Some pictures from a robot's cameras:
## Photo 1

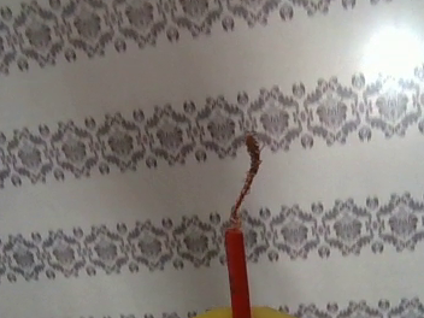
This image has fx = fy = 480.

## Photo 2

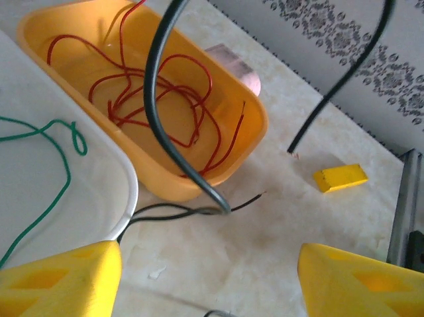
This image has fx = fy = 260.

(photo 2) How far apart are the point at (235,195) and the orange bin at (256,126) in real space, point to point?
I get 8 cm.
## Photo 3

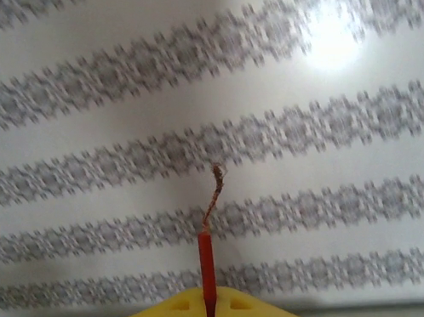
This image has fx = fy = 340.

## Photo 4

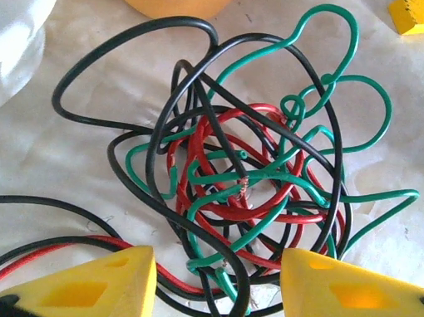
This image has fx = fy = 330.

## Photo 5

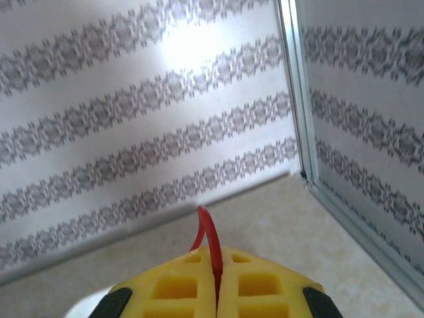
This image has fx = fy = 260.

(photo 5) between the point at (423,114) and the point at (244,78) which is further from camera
The point at (244,78) is deeper.
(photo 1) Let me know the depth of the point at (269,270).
About 56 cm.
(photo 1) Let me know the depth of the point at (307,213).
The camera is 53 cm from the point at (307,213).
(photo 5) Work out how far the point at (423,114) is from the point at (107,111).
Somewhere around 58 cm.
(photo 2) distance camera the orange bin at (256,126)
Somewhere near 30 cm.
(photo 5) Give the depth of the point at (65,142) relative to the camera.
That's 60 cm.
